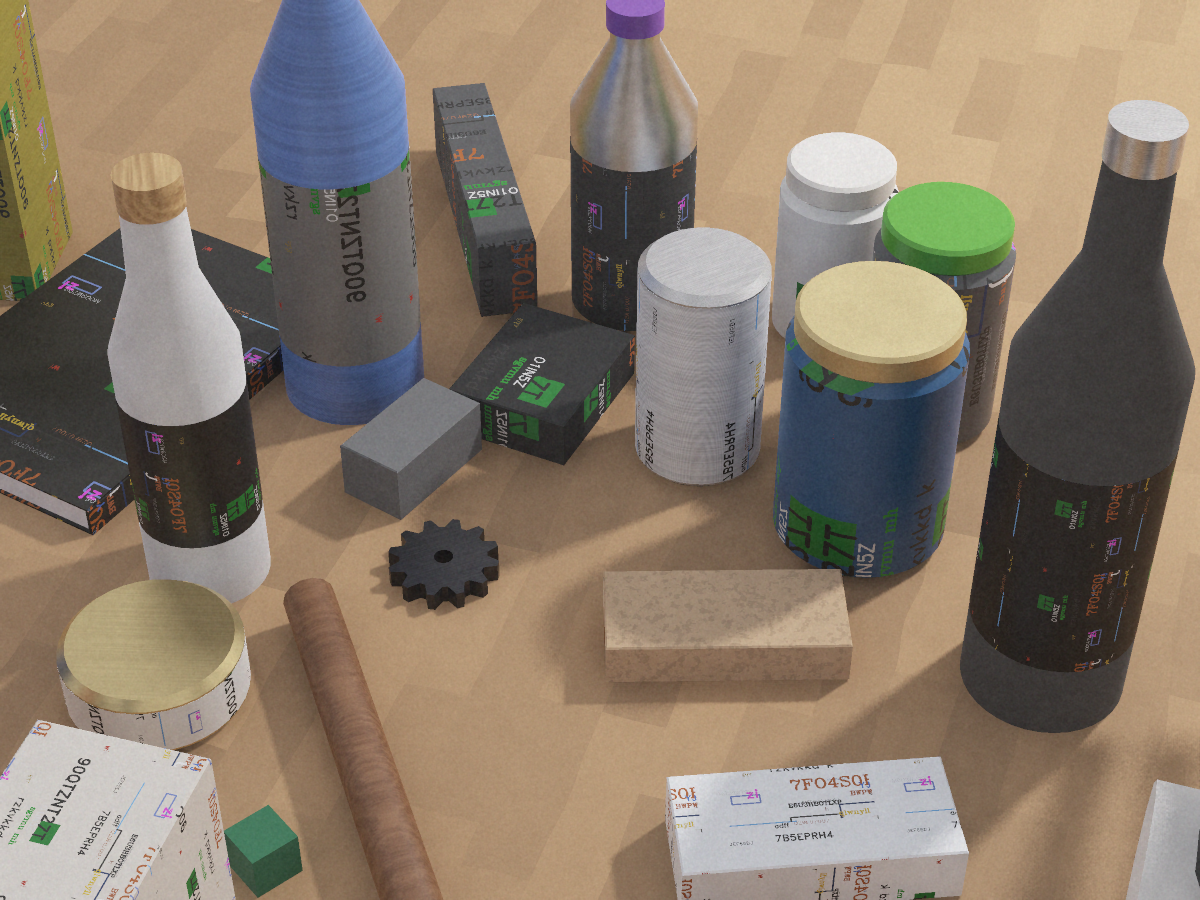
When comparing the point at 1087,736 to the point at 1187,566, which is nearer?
the point at 1087,736

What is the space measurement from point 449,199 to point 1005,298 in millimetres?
381

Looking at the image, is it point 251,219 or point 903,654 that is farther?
point 251,219

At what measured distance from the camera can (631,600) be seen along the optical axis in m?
1.004

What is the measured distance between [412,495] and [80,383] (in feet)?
0.660

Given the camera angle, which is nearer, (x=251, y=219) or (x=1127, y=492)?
(x=1127, y=492)

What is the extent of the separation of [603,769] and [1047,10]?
0.765 meters

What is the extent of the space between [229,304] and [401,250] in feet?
0.496

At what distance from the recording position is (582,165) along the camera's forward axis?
1125 millimetres

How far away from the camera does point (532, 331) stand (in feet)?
3.796

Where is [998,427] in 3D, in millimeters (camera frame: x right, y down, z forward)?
(170, -10, 906)

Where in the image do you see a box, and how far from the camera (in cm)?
(547, 381), 112.4 cm

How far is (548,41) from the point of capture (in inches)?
57.24

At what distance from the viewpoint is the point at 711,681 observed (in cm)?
99.6

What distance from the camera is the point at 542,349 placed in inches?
45.07

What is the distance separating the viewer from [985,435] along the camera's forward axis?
3.719 ft

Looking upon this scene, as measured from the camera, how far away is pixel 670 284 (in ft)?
3.379

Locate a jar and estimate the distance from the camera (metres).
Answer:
(869,418), 0.977 metres

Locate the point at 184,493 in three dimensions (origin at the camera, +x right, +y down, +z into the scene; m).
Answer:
(-0.192, 0.020, 0.984)
